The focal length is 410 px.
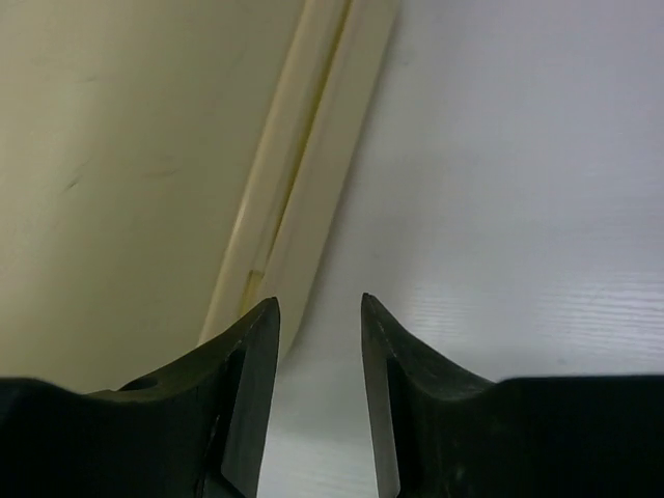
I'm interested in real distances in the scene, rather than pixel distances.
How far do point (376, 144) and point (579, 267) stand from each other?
0.176 meters

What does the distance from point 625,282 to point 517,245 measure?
0.063m

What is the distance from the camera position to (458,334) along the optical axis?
0.881 feet

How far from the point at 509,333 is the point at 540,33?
0.726ft

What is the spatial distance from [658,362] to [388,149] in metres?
0.223

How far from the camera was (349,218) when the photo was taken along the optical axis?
12.99 inches

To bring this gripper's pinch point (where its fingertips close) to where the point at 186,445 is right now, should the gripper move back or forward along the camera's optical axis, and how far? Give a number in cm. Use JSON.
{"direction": "back", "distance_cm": 9.2}

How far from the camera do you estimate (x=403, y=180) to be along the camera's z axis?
1.034 ft

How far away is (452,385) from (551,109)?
0.273 m

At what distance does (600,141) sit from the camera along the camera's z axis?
25.7cm

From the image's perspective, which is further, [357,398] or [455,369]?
[357,398]

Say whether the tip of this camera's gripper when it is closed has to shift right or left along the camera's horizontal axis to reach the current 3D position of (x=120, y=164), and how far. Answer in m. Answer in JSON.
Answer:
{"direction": "left", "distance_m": 0.084}

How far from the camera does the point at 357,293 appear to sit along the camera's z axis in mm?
311

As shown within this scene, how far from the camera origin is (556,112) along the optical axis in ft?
0.902

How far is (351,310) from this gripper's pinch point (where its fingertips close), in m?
0.165

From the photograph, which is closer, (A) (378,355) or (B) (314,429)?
(A) (378,355)

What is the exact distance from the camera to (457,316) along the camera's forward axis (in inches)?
10.71

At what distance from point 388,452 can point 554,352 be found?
20.0 cm

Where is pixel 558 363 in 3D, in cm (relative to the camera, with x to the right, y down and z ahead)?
(13.3, 6.5, 23.7)

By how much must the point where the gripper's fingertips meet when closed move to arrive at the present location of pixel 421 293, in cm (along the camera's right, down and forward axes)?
(6.8, 0.9, 13.8)

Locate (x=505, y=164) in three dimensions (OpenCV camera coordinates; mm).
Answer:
(121, -61, 281)

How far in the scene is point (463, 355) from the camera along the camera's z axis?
263 mm

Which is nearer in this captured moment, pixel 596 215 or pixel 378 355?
pixel 378 355

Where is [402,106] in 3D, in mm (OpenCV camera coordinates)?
(58, -120, 335)

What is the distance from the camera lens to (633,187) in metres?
0.242

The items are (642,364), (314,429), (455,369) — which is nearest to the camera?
(455,369)

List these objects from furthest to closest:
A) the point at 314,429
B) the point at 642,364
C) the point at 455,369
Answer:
the point at 314,429
the point at 642,364
the point at 455,369
